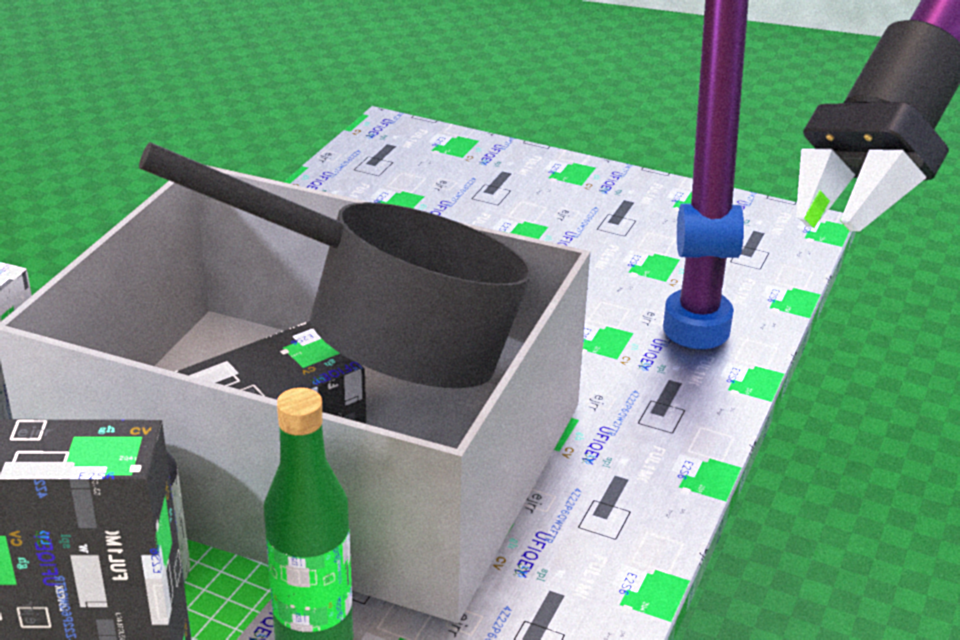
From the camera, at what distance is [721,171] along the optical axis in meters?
1.33

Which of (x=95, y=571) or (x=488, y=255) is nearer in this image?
(x=95, y=571)

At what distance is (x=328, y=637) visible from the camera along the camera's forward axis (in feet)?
3.45

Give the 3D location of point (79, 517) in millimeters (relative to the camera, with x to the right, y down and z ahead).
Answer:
(-242, 119, 859)

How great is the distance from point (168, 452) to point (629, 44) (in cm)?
282.8

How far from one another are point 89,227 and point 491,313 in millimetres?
1970

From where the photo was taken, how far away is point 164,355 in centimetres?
138.0

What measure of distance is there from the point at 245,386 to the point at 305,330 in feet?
0.32

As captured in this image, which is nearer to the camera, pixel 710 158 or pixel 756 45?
pixel 710 158

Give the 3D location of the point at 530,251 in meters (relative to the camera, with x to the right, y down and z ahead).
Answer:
(0.045, -0.061, 1.257)

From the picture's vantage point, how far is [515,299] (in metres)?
1.17

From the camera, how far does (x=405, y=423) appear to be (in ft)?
4.28

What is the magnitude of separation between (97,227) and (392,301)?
1.95 metres

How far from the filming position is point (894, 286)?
2816 millimetres

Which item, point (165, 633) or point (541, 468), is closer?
point (165, 633)

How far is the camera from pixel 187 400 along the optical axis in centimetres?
108.6

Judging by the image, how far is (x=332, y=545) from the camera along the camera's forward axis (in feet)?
3.30
